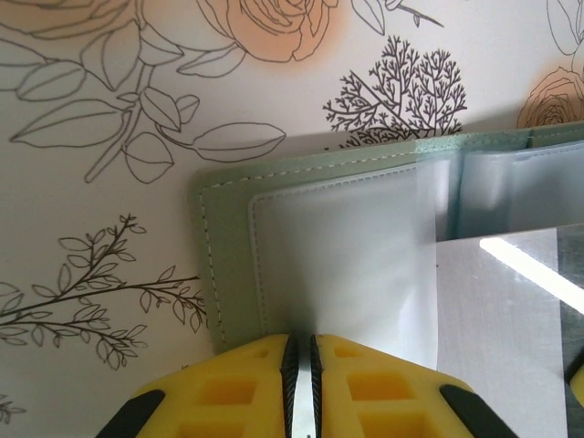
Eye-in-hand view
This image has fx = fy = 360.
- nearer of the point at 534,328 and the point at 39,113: the point at 39,113
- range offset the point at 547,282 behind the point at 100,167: 3.2 centimeters
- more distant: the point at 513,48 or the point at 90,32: the point at 513,48
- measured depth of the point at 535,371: 10.7 centimeters
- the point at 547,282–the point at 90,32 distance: 12.3 centimeters
